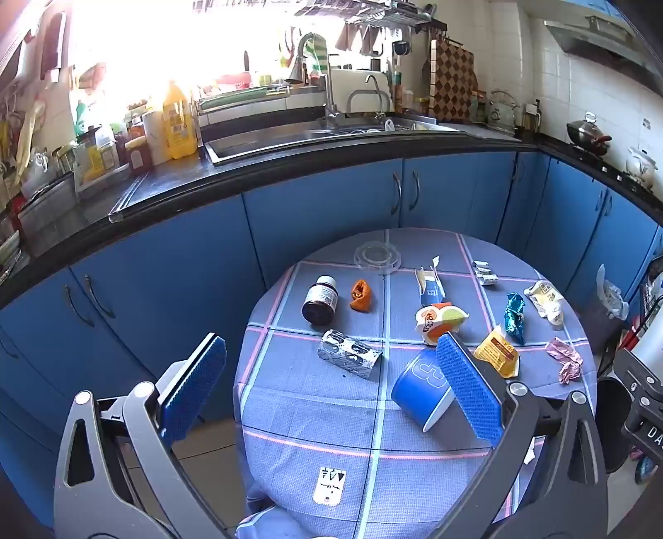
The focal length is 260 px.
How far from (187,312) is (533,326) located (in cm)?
64.8

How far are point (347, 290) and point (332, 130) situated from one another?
65.5cm

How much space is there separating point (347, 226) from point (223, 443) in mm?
889

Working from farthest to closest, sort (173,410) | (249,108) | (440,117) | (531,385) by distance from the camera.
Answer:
(440,117) → (249,108) → (531,385) → (173,410)

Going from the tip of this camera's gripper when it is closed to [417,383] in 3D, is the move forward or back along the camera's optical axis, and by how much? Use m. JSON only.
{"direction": "forward", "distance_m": 0.083}

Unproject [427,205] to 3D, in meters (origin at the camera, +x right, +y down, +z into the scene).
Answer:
(0.268, -0.170, 0.663)

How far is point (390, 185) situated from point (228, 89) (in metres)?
0.599

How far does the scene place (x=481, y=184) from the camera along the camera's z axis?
2.521 feet

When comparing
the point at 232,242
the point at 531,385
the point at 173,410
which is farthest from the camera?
the point at 232,242

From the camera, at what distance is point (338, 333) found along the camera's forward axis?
320 mm

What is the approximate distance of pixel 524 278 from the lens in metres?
0.400

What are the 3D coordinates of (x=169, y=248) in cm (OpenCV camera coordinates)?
(-28.2, -3.1, 38.4)

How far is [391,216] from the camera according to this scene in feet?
2.024

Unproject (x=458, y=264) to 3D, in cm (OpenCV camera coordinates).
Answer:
(24.3, -0.2, 44.6)

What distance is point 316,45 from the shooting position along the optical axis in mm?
569

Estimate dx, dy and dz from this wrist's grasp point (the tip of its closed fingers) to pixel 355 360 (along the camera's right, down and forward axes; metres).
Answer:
(0.030, 0.078, 0.157)

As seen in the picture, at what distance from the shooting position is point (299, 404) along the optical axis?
26.3cm

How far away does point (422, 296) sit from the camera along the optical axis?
14.38 inches

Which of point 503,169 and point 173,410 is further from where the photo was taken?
point 503,169

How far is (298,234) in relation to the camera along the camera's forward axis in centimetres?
51.1

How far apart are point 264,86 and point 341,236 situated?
1.730 feet

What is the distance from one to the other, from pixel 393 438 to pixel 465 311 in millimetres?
226

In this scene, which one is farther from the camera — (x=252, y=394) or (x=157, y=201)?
(x=157, y=201)

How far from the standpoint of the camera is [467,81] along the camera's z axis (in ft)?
2.988

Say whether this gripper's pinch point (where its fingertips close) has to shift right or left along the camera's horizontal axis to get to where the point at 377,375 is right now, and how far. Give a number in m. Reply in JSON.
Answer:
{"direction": "right", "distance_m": 0.057}

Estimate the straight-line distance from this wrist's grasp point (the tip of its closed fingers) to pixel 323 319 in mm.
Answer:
218
